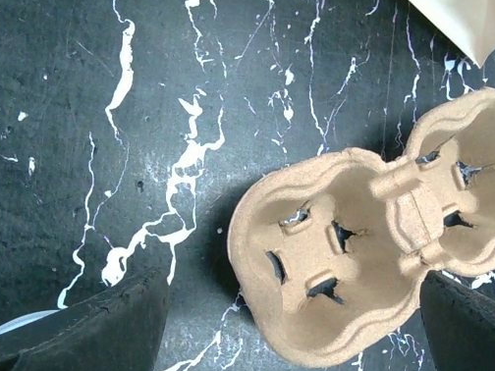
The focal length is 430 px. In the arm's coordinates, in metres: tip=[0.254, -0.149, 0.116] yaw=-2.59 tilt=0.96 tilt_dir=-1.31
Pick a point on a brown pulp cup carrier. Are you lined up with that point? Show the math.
Brown pulp cup carrier: at (352, 222)
Spot straight below the gripper: (248, 268)
Error right in the picture ~ 0.073 m
Error up in the picture ~ 0.025 m
Picture right, in the arm's axes = (cos(yaw), sin(yaw)) = (cos(-2.59), sin(-2.59)) = (-0.852, -0.524)
Picture up, in the arm's axes = (-sin(yaw), cos(yaw)) = (0.524, -0.852)
Move = error right * picture right + error up * picture up = 0.073 * (-0.852, -0.524) + 0.025 * (0.524, -0.852) = (-0.049, -0.060) m
Goal = tip + move = (0.254, -0.149) + (-0.049, -0.060) = (0.205, -0.209) m
Length of the move = sqrt((-0.049)**2 + (-0.060)**2) = 0.077 m
Lined up (within 0.02 m)? 0.077 >= 0.02, so no
